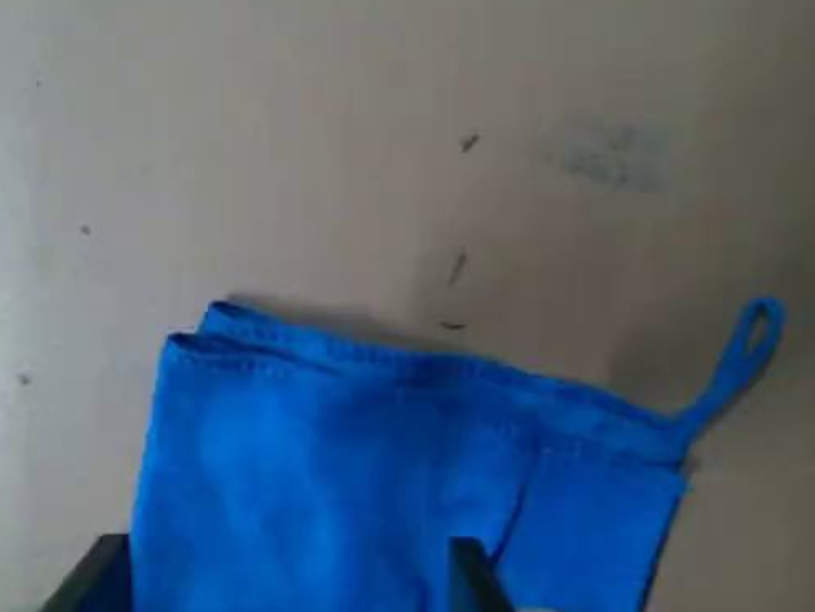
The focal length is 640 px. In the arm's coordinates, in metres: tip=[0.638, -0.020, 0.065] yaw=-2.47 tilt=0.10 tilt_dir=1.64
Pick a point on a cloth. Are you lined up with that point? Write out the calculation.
Cloth: pixel (317, 464)
Spot straight below the gripper: (310, 473)
Gap right in the picture: about 0.002 m
Gap up in the picture: about 0.004 m
Picture right, in the arm's axes = (cos(yaw), sin(yaw)) = (cos(-2.47), sin(-2.47)) = (-0.783, -0.622)
Picture up, in the arm's axes = (-sin(yaw), cos(yaw)) = (0.622, -0.783)
Move = gap right * picture right + gap up * picture up = 0.002 * (-0.783, -0.622) + 0.004 * (0.622, -0.783) = (0.001, -0.004) m
Target = tip + move = (0.638, -0.020) + (0.001, -0.004) = (0.639, -0.024) m
Length of the move = sqrt(0.001^2 + (-0.004)^2) = 0.004 m
Lined up (within 0.02 m)? 0.004 < 0.02, so yes
